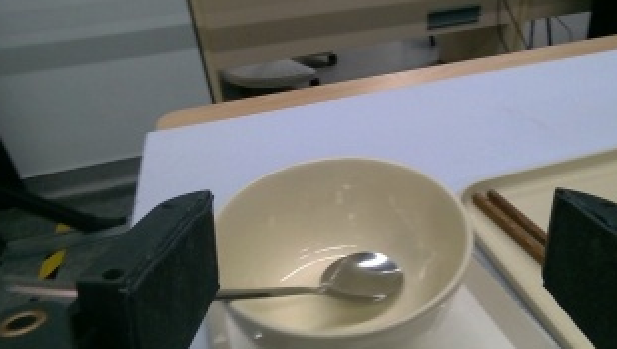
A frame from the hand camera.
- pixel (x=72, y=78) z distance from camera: 133.6 cm.
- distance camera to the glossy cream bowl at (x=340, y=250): 25.3 cm.
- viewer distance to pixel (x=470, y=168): 34.4 cm.
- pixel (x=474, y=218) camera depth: 28.7 cm.
